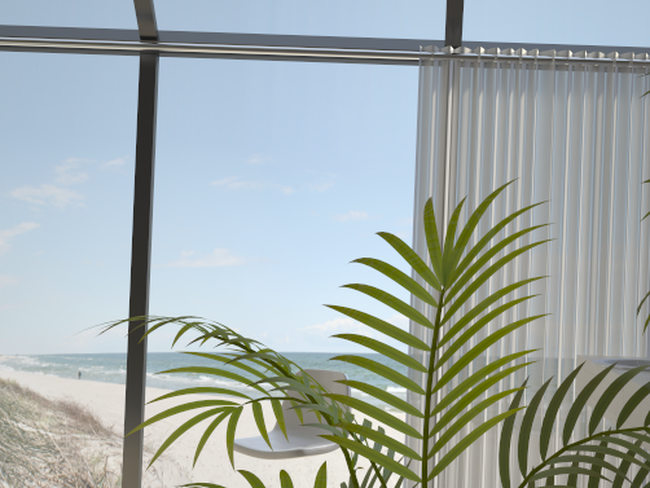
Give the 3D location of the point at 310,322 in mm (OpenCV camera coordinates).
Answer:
(-194, 1064, 15470)

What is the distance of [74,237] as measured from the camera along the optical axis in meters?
15.1

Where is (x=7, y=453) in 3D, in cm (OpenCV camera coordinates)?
(-399, 265, 1476)

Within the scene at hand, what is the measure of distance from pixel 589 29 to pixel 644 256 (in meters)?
10.6

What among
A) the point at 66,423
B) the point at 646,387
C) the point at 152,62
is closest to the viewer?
the point at 646,387

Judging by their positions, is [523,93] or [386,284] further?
[386,284]

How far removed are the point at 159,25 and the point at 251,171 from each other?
2264mm

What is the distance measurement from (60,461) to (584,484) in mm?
11184

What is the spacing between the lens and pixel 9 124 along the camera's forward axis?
14.8m

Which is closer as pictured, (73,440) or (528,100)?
(528,100)

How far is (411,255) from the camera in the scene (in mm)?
1205

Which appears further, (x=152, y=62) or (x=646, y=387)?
(x=152, y=62)

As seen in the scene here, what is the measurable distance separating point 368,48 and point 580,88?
0.96 meters

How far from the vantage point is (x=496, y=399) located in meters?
1.37

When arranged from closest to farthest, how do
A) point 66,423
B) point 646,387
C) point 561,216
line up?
point 646,387 < point 561,216 < point 66,423

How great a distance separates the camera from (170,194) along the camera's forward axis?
15399 millimetres

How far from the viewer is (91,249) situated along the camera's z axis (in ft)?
49.7

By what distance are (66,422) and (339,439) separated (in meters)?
14.3

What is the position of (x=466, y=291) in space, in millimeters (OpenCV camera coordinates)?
(159, 54, 1277)

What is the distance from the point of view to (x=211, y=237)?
50.7 feet

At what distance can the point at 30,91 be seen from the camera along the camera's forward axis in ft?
49.0

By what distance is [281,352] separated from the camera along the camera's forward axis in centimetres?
1545

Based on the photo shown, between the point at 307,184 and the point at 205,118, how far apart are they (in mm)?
1614
